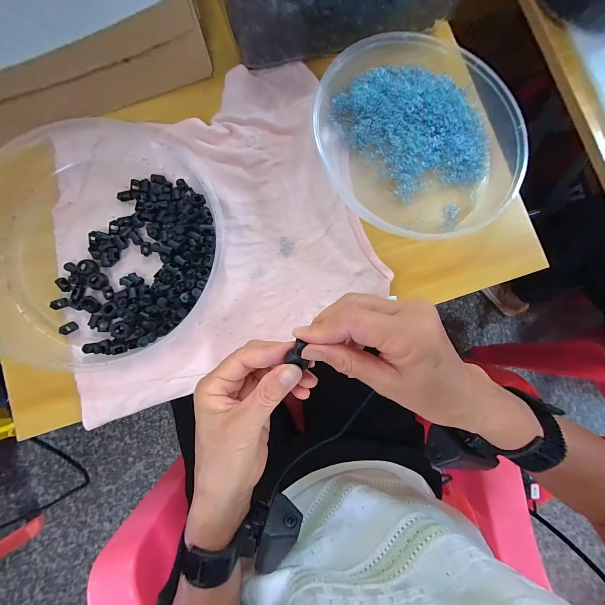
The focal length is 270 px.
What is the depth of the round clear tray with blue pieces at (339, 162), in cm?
30.0
